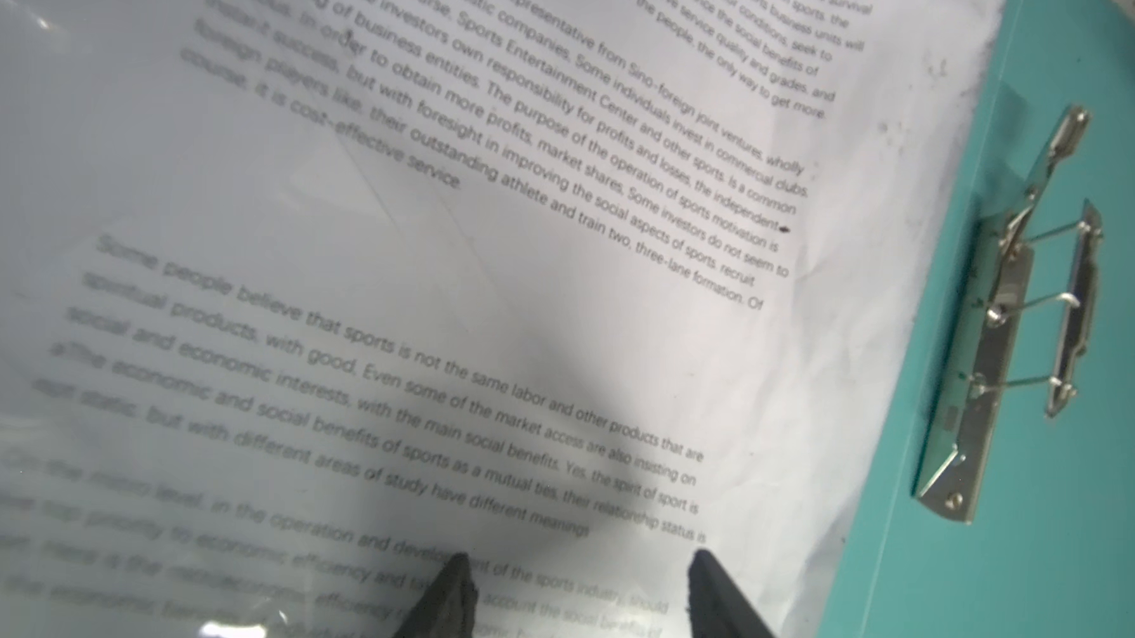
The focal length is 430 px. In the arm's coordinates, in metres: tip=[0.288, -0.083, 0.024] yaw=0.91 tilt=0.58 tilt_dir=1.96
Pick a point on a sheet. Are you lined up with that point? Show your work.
Sheet: at (430, 249)
Where the gripper would land: (560, 554)
Gap right in the image ~ -0.030 m
Gap up in the image ~ 0.068 m
Image right, in the arm's axes = (cos(yaw), sin(yaw)) = (cos(0.91), sin(0.91)) = (0.614, 0.790)
Image up, in the arm's axes = (-sin(yaw), cos(yaw)) = (-0.790, 0.614)
Move = gap right * image right + gap up * image up = -0.030 * (0.614, 0.790) + 0.068 * (-0.790, 0.614) = (-0.072, 0.018) m
Goal = tip + move = (0.288, -0.083) + (-0.072, 0.018) = (0.216, -0.065) m
Distance to move = sqrt((-0.072)**2 + 0.018**2) = 0.074 m
Lined up (within 0.02 m)? 0.074 >= 0.02, so no
